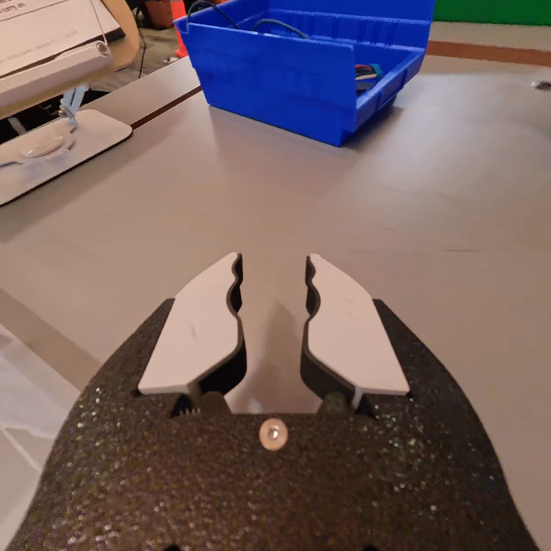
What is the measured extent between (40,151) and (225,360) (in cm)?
47.3

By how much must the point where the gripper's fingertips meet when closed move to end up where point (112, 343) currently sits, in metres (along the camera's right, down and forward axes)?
(-0.132, 0.066, 0.045)

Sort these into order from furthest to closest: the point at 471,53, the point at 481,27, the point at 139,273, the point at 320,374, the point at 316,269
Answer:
1. the point at 481,27
2. the point at 471,53
3. the point at 139,273
4. the point at 316,269
5. the point at 320,374

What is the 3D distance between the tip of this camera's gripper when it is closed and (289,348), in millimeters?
75

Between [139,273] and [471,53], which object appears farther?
[471,53]

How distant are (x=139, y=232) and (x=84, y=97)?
1.973m

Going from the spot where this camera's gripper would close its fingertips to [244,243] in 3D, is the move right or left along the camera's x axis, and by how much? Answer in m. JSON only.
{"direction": "left", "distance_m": 0.031}

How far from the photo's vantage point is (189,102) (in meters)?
0.420

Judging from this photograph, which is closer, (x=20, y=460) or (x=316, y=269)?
(x=316, y=269)

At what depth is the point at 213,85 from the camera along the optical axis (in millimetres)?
364

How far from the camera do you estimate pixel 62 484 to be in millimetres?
45

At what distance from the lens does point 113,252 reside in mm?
241

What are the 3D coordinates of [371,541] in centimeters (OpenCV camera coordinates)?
(1.5, 4.2, 3.7)

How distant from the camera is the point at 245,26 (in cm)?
39.4

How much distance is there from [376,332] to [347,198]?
0.706 feet

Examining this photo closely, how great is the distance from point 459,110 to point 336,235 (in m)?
0.305

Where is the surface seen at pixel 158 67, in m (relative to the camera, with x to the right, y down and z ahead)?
(-1.301, -2.321, 2.577)

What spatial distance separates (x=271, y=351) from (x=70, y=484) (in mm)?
137

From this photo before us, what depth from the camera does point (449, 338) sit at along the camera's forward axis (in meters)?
0.171

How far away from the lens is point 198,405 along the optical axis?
6.4 cm

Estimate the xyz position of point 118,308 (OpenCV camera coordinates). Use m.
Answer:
(-0.139, 0.029, 0.205)

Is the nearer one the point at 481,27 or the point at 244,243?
the point at 244,243

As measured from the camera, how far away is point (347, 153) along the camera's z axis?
30.2 centimetres

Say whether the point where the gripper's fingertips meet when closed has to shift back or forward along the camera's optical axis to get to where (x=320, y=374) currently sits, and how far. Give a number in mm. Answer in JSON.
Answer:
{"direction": "back", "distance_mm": 74}

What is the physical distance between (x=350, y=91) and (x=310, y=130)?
0.249ft

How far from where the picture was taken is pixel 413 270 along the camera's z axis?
0.670 feet

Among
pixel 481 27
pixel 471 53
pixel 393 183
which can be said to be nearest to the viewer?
pixel 393 183
